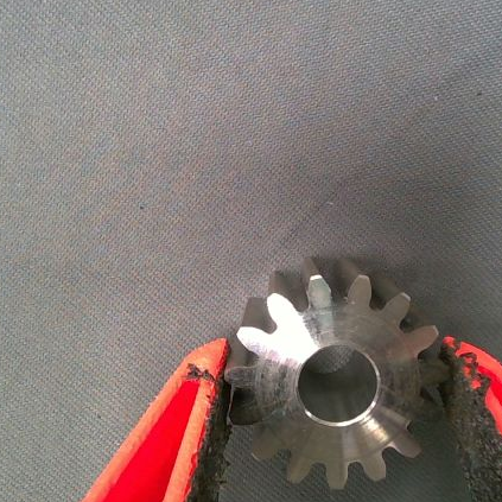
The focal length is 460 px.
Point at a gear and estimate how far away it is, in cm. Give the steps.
Pixel: (326, 382)
Opposite edges: (301, 478), (360, 273)
Span in pixels = √((360 − 301)² + (478 − 273)²) = 213 px
Actual span ≈ 4.0 cm
Distance from the camera = focal length × actual span / span in pixels = 460 × 4.0 / 213 = 8.6 cm
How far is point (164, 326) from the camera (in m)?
0.10
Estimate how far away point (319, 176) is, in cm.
10.3
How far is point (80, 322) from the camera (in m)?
0.10
